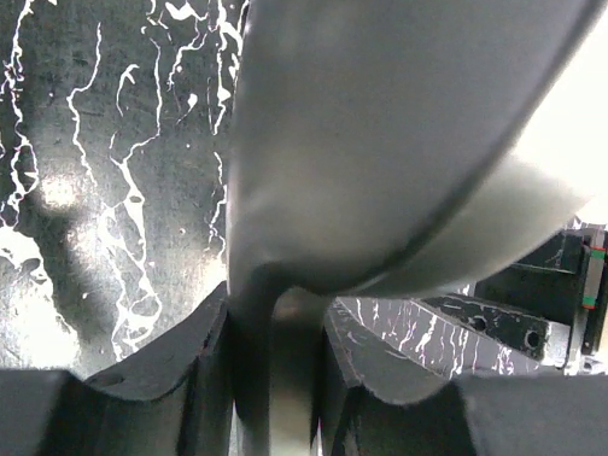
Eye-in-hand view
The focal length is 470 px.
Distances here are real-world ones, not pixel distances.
Prompt: Compute the norm of the vector from the spot at pixel (437, 361) to the spot at pixel (66, 15). Round it.
Response: about 0.42m

Prompt: What distance separates the spot at pixel (210, 269) from the camera? Round it.
Response: about 0.29m

Prompt: Guess how far the spot at pixel (346, 351) is from the lens. Round it.
Response: about 0.09m

